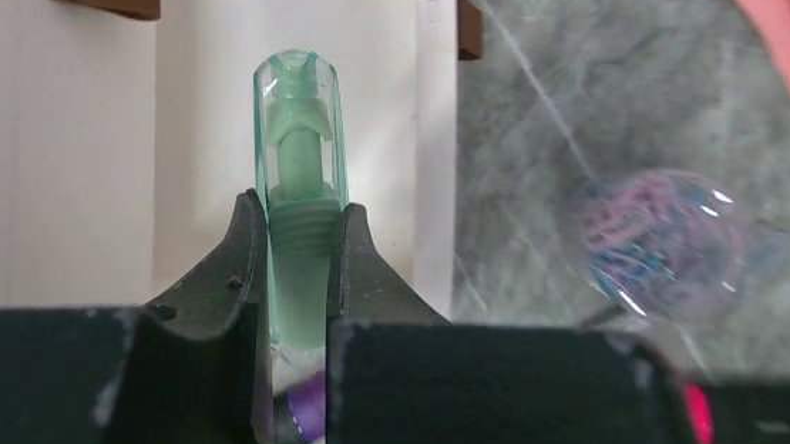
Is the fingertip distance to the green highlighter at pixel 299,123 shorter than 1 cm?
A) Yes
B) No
B) No

